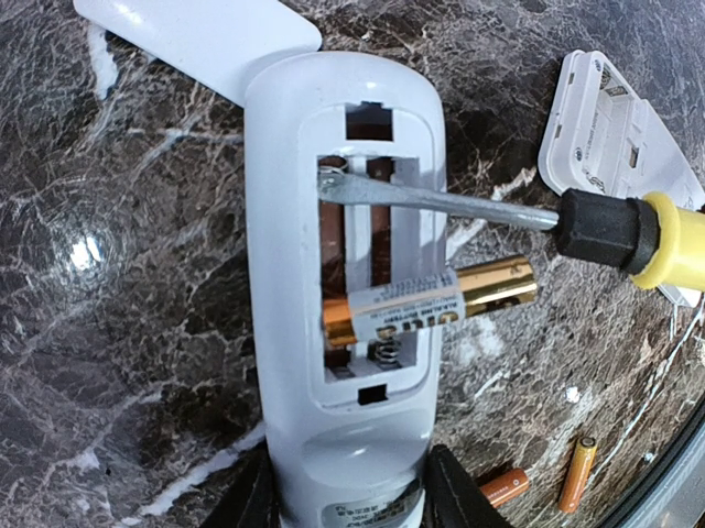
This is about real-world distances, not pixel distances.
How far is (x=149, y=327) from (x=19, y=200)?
4.6 cm

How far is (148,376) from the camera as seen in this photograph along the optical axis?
0.082 metres

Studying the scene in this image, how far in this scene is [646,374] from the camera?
0.497ft

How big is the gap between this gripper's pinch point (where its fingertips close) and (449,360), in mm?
42

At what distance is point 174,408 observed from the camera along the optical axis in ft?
0.280

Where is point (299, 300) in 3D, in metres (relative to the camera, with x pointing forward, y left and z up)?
(0.070, 0.008, -0.007)

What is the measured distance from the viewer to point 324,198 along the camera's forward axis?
0.071 m

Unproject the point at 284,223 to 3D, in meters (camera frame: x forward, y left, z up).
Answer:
(0.068, 0.011, 0.007)

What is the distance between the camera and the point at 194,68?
0.072 m

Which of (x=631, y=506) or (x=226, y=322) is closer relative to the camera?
(x=226, y=322)

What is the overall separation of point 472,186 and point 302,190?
5.6cm

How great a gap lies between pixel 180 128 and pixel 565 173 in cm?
10.5

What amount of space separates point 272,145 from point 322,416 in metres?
0.055

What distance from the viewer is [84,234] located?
73 millimetres

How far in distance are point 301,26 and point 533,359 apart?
0.125m

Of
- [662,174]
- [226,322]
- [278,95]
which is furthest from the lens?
[662,174]

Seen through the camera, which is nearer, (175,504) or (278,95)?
(278,95)

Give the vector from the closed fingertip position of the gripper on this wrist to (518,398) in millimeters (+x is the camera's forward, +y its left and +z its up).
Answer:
(27, -60, 6)

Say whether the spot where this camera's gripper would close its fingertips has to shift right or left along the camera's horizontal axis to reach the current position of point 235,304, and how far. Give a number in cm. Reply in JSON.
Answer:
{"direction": "left", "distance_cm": 2.8}

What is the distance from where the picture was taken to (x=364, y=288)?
0.078 m

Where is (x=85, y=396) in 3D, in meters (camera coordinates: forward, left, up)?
(0.078, 0.066, -0.034)

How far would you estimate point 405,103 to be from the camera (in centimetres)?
7.0

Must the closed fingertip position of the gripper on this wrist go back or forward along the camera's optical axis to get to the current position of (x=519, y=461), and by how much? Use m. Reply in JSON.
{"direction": "forward", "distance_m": 0.034}

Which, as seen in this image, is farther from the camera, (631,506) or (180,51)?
(631,506)

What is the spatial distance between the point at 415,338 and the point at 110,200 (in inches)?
2.95

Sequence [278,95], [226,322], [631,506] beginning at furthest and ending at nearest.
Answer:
[631,506] > [226,322] > [278,95]

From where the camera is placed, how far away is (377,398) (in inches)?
3.10
